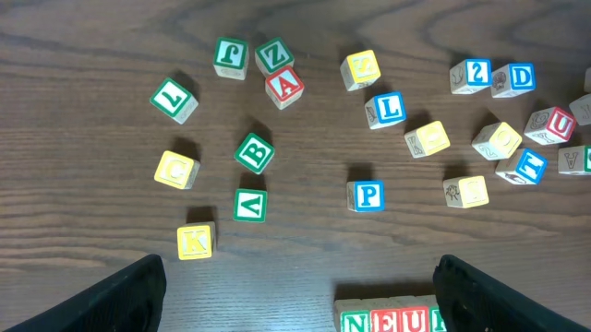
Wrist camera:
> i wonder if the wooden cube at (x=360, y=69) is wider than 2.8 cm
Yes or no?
yes
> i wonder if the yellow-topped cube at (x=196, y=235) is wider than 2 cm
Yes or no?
yes
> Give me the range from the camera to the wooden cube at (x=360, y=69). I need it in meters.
0.309 m
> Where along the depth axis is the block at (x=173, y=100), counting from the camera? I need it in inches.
11.3 in
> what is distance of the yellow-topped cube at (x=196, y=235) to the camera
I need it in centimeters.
28.1 cm
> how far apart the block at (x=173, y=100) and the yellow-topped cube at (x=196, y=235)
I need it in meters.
0.131 m
